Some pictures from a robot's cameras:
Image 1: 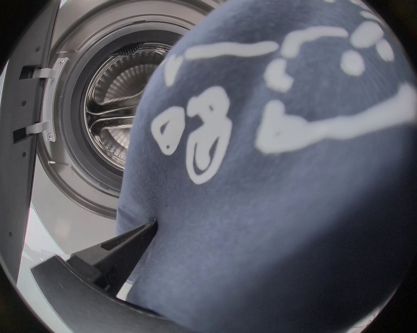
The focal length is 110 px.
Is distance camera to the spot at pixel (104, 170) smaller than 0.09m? No
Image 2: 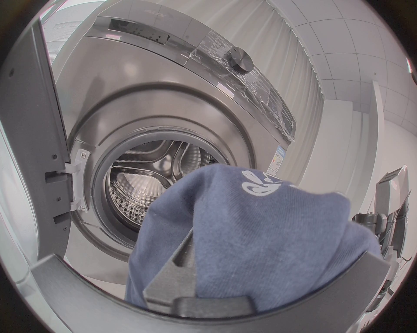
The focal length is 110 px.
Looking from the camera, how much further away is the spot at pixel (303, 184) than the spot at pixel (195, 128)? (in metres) 1.575m
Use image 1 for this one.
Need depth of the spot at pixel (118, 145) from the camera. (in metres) 0.375m
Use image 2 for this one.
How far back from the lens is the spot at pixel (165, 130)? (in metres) 0.173m
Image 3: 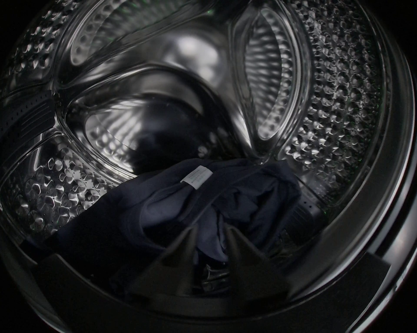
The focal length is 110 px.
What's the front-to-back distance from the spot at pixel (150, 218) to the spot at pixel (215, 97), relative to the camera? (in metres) 0.048m
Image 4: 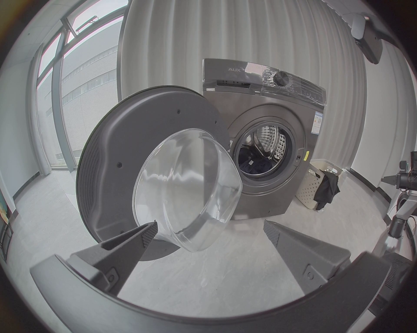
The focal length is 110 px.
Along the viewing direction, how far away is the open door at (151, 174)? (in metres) 0.175m
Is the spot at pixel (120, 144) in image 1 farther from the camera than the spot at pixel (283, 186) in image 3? Yes
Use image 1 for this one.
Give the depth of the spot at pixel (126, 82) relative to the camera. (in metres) 0.292m
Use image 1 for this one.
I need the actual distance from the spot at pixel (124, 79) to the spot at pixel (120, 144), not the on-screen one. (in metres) 0.250m
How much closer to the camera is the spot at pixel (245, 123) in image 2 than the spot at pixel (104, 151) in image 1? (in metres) 0.108m
